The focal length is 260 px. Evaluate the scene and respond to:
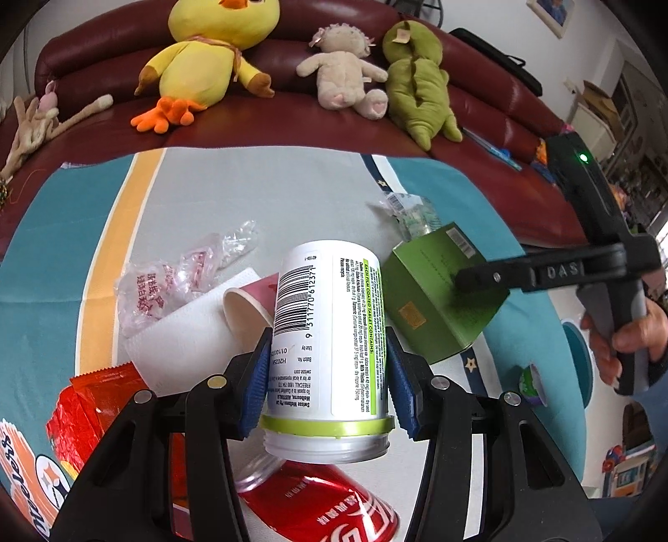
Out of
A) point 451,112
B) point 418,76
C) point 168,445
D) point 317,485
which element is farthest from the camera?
point 451,112

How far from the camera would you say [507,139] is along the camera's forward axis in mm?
997

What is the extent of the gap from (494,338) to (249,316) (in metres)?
0.27

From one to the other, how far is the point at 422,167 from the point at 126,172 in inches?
19.26

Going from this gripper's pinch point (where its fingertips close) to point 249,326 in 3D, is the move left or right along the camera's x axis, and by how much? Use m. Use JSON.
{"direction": "left", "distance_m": 0.046}

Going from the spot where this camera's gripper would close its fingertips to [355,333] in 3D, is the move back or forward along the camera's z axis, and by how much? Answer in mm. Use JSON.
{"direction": "back", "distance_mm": 40}

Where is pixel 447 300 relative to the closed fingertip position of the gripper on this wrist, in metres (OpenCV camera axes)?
(0.093, -0.013, 0.052)

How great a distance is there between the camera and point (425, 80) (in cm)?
60.7

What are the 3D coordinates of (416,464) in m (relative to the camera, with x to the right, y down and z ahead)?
(0.073, 0.157, 0.156)

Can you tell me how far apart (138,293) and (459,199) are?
460 mm

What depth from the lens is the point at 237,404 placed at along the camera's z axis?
0.07m

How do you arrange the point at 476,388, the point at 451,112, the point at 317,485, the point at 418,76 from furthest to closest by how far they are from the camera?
the point at 451,112, the point at 418,76, the point at 476,388, the point at 317,485

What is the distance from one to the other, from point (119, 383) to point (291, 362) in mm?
118

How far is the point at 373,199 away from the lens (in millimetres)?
326

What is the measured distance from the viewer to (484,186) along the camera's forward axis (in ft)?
2.05

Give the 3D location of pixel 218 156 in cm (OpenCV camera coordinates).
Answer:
(-15.2, -16.2, 31.2)

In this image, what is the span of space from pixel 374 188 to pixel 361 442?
327 mm

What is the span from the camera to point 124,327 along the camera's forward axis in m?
0.14

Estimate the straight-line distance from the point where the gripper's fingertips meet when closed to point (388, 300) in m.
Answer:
0.11

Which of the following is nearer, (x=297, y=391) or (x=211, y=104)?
(x=297, y=391)

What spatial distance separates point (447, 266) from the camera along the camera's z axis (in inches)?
7.84

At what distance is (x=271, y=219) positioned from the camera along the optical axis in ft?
0.87

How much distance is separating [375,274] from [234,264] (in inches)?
6.09

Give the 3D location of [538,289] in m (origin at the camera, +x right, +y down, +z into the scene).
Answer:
(0.128, 0.011, 0.116)

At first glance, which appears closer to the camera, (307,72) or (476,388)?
(476,388)

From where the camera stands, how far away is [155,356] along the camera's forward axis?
12.3 centimetres

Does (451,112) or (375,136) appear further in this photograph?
(451,112)
